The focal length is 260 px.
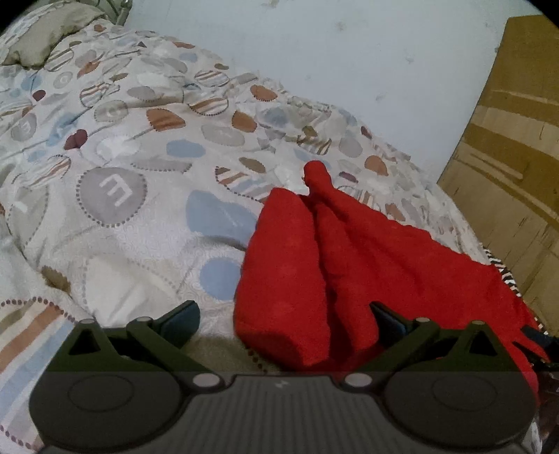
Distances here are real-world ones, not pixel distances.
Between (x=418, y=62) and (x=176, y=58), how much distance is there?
1.35 meters

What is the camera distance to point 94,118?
0.24 meters

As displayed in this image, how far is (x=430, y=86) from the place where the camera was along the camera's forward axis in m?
1.14

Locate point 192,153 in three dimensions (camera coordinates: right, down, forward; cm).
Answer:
(-10.5, -10.3, 27.6)

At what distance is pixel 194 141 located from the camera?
0.30m

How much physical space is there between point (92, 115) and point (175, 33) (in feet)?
4.45

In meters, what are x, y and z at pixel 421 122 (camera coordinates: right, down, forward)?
(0.822, -0.711, 1.262)

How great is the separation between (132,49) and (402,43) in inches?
54.62

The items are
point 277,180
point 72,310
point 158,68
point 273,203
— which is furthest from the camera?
point 158,68

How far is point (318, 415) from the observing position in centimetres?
4.6

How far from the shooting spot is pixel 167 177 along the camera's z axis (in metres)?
0.21

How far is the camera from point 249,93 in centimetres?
46.2

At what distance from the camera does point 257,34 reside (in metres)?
1.06

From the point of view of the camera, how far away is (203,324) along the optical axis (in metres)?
0.13

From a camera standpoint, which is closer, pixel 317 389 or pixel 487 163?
pixel 317 389

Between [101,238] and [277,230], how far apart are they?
123 millimetres

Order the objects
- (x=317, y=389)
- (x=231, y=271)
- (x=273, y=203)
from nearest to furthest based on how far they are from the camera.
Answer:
(x=317, y=389) < (x=231, y=271) < (x=273, y=203)

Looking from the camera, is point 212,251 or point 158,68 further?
point 158,68

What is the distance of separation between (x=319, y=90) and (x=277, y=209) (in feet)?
4.30

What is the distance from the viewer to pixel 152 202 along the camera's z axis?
180 mm

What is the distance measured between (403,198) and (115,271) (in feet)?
1.59

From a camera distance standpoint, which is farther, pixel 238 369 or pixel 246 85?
pixel 246 85

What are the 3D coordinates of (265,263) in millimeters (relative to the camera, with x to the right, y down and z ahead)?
(-10, 12, 156)
